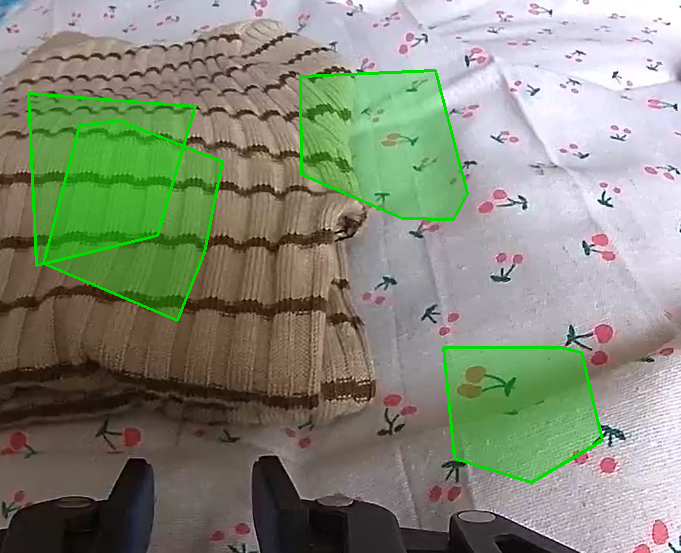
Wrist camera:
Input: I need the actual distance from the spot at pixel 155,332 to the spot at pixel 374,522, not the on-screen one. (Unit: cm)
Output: 10.6
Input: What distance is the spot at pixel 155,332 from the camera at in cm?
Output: 17.6
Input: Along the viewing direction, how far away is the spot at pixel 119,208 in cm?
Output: 20.7
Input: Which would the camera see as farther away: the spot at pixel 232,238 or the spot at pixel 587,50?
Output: spot at pixel 587,50
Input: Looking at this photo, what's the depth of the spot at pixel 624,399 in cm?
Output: 15.7
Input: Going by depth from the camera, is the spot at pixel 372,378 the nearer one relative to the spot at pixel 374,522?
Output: No
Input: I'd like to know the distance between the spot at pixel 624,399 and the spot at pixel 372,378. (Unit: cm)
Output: 7.6
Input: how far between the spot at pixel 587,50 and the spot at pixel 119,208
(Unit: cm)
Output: 28.7
